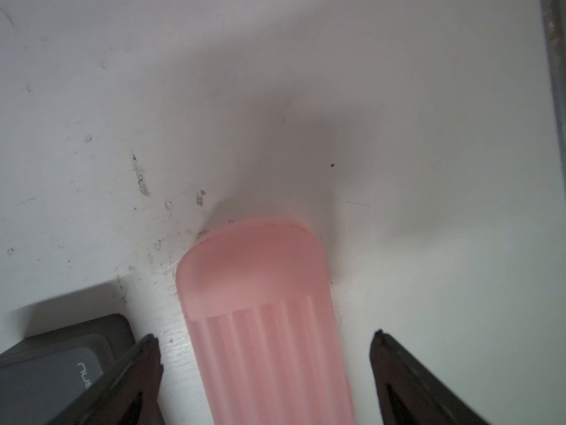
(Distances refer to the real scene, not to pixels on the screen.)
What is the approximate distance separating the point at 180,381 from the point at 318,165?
14.4cm

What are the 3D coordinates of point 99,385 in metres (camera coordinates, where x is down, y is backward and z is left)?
(0.049, -0.068, 0.056)

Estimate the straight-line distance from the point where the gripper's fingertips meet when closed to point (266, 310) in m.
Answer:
0.024

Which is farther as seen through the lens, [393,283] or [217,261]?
[393,283]

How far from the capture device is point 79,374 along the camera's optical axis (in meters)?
0.107

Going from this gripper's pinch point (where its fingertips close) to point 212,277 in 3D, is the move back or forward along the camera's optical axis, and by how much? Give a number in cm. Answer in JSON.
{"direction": "forward", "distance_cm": 1.9}

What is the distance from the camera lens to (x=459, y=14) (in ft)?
0.406

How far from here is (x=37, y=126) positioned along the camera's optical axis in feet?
0.361

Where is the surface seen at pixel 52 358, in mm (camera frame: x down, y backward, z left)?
(65, -104, 110)

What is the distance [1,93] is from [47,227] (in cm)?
6.5

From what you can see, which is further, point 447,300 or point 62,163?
point 447,300

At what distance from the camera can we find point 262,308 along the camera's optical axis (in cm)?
11.9

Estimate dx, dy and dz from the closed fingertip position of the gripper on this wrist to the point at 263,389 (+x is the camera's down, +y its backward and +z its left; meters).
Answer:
(0.039, -0.033, 0.004)

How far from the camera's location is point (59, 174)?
114mm

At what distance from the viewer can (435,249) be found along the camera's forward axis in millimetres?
142

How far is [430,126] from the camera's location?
0.131 m

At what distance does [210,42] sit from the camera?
114 mm

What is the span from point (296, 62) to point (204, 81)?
0.047m

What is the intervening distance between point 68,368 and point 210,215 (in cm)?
9.6

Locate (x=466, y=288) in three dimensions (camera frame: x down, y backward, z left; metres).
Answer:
(0.041, -0.147, -0.105)

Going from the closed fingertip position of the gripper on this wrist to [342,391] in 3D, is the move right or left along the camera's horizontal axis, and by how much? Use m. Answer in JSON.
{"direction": "right", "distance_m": 0.040}

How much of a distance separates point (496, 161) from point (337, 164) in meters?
0.086

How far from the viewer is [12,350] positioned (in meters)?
0.114

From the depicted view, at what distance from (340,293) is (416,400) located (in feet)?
0.219
